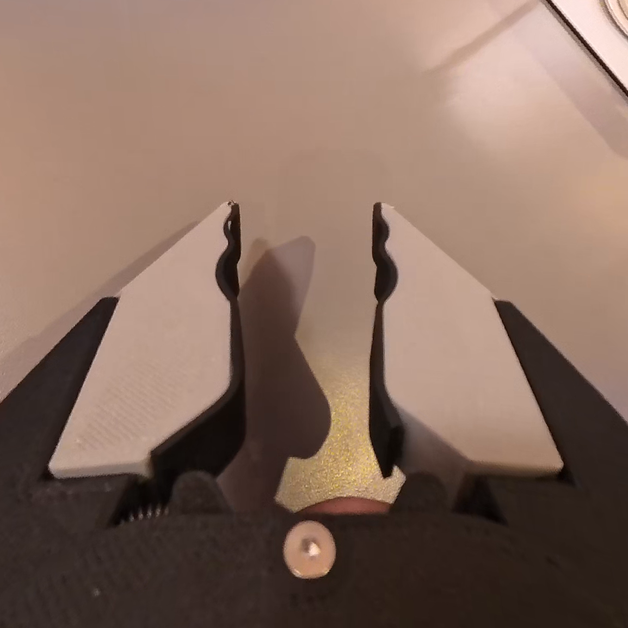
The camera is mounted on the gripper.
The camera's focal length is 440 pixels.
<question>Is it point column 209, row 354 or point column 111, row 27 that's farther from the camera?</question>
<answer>Point column 111, row 27 is more distant.</answer>
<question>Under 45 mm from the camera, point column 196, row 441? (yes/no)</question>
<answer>no</answer>
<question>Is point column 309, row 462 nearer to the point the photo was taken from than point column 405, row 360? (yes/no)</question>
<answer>no</answer>
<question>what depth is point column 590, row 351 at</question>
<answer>215 mm or so.</answer>
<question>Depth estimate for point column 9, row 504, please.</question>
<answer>I'd estimate 61 mm.</answer>
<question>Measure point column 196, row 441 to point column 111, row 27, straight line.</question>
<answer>186 mm</answer>
